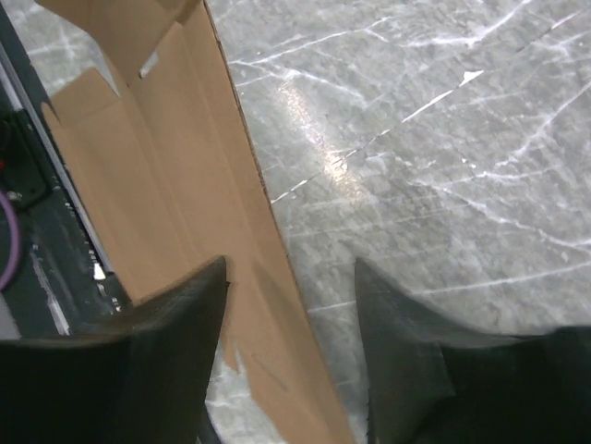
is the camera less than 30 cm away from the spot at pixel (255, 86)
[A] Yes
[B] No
B
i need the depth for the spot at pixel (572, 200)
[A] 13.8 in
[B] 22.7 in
A
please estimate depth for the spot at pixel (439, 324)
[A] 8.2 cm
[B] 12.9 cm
A
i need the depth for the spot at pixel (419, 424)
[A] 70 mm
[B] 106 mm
A
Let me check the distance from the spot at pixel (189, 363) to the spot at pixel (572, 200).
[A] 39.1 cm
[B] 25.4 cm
A
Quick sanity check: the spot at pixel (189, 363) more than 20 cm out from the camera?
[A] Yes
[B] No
B
